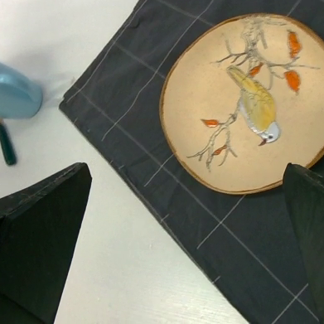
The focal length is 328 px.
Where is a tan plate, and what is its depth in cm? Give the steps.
Pixel: (254, 100)
Edge pixels: (187, 169), (318, 38)
Size in the image = sqrt((318 - 187)^2 + (169 - 38)^2) = 185 px
Real size: about 19.4 cm
Distance = focal length * real size / size in the image = 328 * 19.4 / 185 = 34.4 cm
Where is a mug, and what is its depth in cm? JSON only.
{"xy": [1, 89], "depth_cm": 43.8}
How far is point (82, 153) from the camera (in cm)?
45.6
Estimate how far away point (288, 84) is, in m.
0.349
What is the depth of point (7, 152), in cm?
51.2
